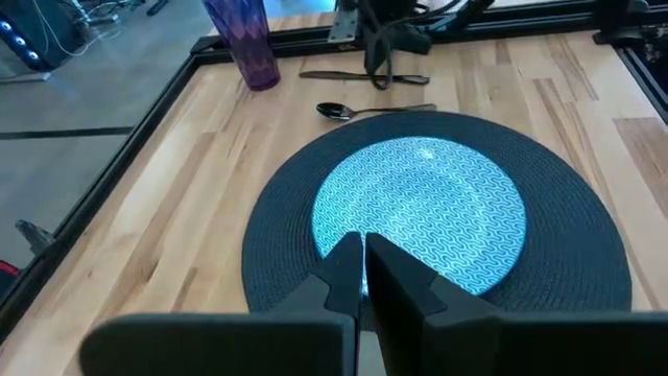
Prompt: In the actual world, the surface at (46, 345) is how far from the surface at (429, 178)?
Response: 17.5 inches.

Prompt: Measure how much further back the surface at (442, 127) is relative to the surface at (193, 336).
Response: 16.6 inches.

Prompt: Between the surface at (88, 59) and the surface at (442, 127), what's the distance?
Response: 140.9 inches.

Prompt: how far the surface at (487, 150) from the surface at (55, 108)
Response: 121.3 inches.

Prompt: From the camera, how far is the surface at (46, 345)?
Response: 13.8 inches.

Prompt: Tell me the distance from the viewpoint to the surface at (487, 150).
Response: 16.2 inches.

